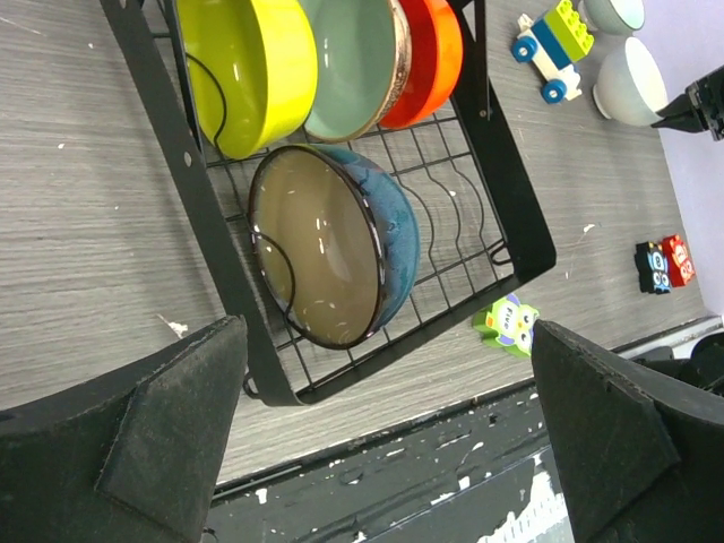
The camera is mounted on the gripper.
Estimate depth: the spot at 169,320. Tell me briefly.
About 31.2 centimetres.

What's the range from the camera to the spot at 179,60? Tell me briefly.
The spot at 179,60 sits about 27.4 centimetres away.

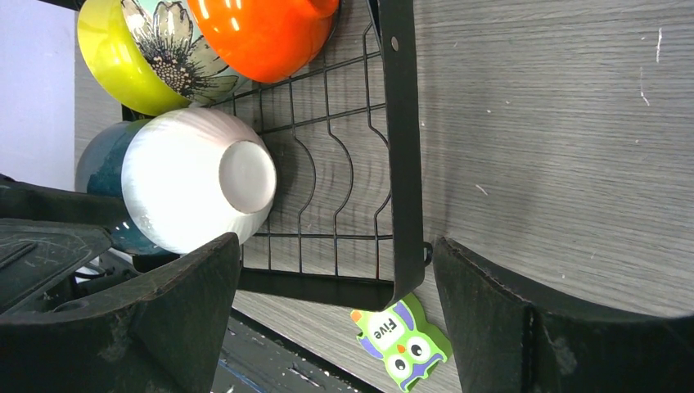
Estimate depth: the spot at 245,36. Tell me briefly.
About 21.8 centimetres.

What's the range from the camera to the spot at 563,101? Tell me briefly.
The spot at 563,101 sits about 20.4 centimetres away.

